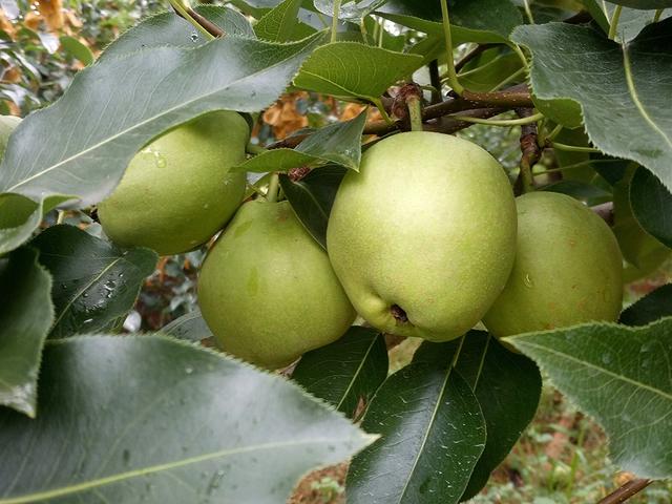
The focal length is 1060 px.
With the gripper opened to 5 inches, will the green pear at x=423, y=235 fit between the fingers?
Yes
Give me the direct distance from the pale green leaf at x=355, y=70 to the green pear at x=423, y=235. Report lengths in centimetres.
8
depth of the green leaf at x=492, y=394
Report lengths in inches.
19
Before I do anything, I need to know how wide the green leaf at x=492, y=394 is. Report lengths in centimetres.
6
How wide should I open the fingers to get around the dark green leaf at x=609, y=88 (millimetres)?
67
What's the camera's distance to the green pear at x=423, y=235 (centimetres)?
39
